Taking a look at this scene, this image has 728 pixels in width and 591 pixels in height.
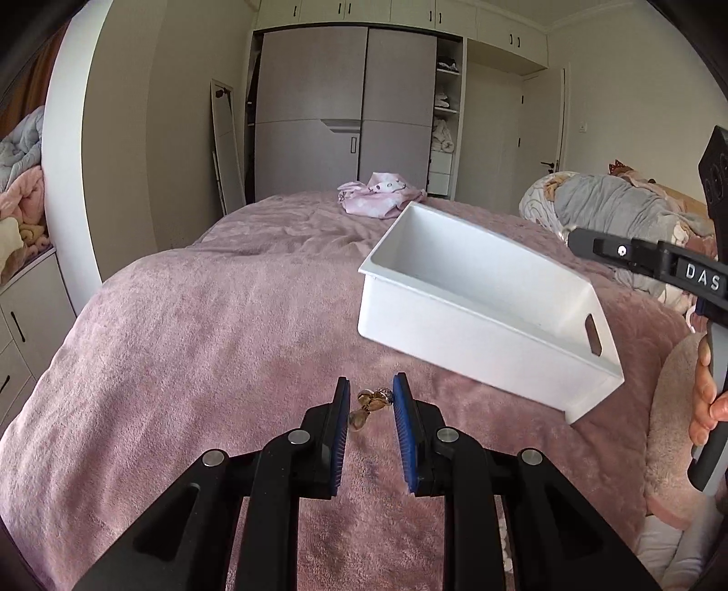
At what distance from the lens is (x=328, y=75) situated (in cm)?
165.4

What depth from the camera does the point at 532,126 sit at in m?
2.031

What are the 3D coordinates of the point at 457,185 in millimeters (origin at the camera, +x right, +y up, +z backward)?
(897, 1255, -2453)

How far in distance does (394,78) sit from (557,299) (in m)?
2.354

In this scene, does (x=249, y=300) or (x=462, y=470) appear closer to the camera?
(x=462, y=470)

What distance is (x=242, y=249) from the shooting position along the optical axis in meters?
0.496

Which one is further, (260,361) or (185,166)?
(185,166)

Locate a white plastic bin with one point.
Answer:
(473, 313)

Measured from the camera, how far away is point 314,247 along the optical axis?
540 millimetres

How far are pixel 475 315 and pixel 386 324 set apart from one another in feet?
0.297

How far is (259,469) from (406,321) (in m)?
0.216

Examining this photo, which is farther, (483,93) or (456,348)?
(483,93)

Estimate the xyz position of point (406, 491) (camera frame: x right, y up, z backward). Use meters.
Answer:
(0.029, -0.135, -0.178)

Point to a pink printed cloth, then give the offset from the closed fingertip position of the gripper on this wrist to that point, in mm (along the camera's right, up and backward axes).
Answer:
(378, 197), offset (38, 421, -749)

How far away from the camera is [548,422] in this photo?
9.32 inches

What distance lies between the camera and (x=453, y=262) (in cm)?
37.2

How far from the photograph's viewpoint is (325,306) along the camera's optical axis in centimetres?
32.1

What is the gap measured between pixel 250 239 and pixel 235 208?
1.659m

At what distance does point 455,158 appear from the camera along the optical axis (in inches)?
82.21

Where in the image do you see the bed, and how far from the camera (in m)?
[204,318], 0.273 m
